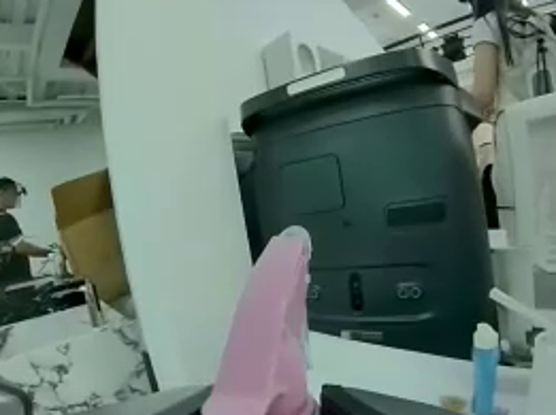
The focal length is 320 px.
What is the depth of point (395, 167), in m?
0.622
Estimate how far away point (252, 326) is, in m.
0.092
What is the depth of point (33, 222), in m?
3.195
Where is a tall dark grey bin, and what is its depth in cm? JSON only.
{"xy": [361, 150], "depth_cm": 64.9}
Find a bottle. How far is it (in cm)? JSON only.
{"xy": [484, 339], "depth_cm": 32.4}
